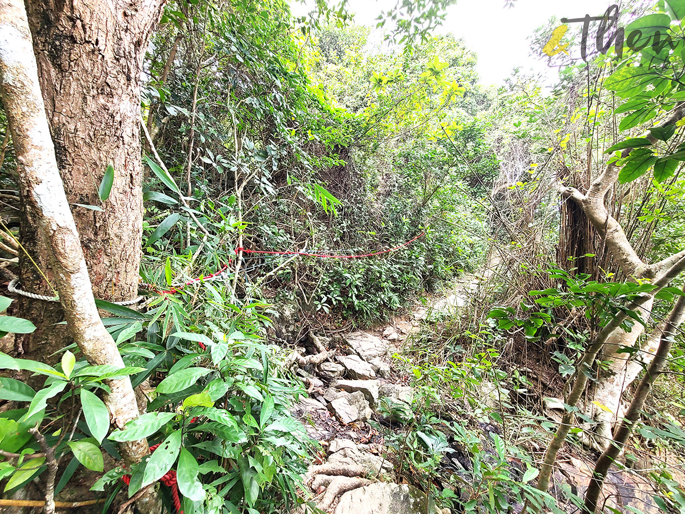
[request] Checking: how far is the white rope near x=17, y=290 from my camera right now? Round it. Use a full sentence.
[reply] The white rope near x=17, y=290 is at a depth of 42 inches.
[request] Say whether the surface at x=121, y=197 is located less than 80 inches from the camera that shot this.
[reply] yes
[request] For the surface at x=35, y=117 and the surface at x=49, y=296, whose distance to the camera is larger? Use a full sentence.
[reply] Comparing the surface at x=35, y=117 with the surface at x=49, y=296, the object at greater depth is the surface at x=49, y=296.
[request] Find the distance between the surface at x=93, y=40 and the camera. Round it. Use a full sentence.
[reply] The depth at the surface at x=93, y=40 is 45 inches.
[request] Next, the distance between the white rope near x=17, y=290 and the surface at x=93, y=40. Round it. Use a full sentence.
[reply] The distance of the white rope near x=17, y=290 from the surface at x=93, y=40 is about 39 inches.
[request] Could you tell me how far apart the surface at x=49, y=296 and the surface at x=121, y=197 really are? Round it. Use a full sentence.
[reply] The distance from the surface at x=49, y=296 to the surface at x=121, y=197 is 19 inches.
